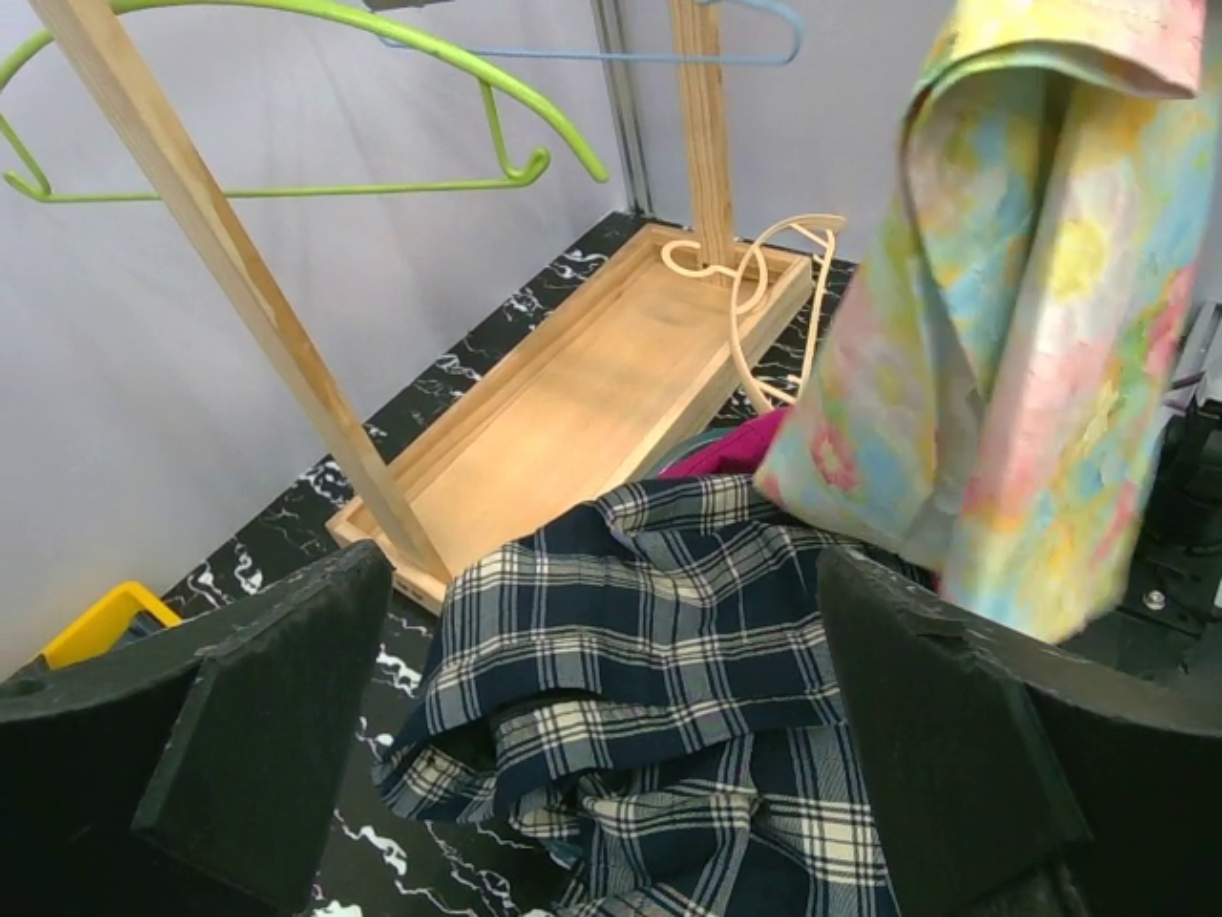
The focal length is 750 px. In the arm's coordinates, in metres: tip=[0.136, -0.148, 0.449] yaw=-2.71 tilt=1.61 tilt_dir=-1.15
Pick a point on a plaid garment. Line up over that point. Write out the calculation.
Plaid garment: pixel (631, 696)
Spot straight below the gripper: below the picture
Gap right in the picture ≈ -0.043 m
Gap up in the picture ≈ 0.115 m
Picture right, in the arm's axes = (cos(yaw), sin(yaw)) = (cos(-2.71), sin(-2.71)) = (-0.908, -0.418)
Picture up, in the arm's axes = (-sin(yaw), cos(yaw)) = (0.418, -0.908)
Move = gap right * picture right + gap up * picture up = -0.043 * (-0.908, -0.418) + 0.115 * (0.418, -0.908) = (0.087, -0.086) m
Target = tip + move = (0.136, -0.148) + (0.087, -0.086) = (0.223, -0.234) m
Length of the move = sqrt(0.087^2 + (-0.086)^2) = 0.122 m
Already lined up (within 0.02 m)? 0.122 >= 0.02, so no
